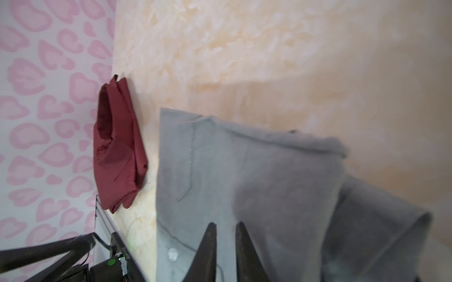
is the maroon shirt at 120,154 on the right or left of the robot hand in this shot? -> Left
For the maroon shirt at 120,154 to reach the pale button, which depth direction relative to the camera is needed: farther or closer? -> Closer
Determine whether the pale button must be displaced right or left in the image frame to align with the gripper. -> Right
Assuming the maroon shirt at 120,154 stays put, should the pale button be carried down or up in the picture to reach it? -> Up
